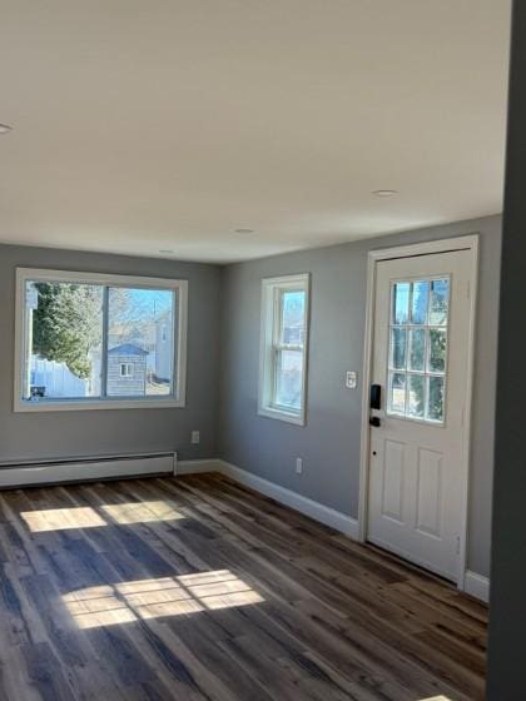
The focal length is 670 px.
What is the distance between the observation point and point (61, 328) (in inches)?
265

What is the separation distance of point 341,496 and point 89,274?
332cm

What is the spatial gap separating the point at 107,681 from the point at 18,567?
1.68 meters

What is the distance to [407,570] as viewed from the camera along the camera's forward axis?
4526 millimetres

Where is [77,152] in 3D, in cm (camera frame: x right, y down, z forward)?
(-82, -87, 300)

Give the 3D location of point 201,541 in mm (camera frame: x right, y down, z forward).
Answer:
(-462, 1429, 5027)

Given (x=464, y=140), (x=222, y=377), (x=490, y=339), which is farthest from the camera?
(x=222, y=377)

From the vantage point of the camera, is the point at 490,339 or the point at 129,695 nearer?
the point at 129,695

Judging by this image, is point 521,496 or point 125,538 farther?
point 125,538

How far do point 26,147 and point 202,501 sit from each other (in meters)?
3.98

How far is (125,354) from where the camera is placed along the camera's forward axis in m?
7.09

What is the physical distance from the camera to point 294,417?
6018 mm

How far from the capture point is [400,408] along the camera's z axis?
4811mm

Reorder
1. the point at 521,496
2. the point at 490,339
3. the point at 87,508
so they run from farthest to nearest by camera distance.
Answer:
the point at 87,508
the point at 490,339
the point at 521,496

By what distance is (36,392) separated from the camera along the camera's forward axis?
662 centimetres

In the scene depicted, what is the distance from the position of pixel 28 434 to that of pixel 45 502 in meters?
0.81

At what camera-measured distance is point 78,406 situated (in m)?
6.74

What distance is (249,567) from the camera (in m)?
4.50

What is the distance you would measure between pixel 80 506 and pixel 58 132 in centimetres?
400

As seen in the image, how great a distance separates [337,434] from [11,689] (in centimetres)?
315

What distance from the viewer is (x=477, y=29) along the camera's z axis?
5.59 ft

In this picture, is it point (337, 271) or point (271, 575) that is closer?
point (271, 575)

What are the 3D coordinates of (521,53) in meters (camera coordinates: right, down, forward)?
(0.26, -0.30, 0.67)
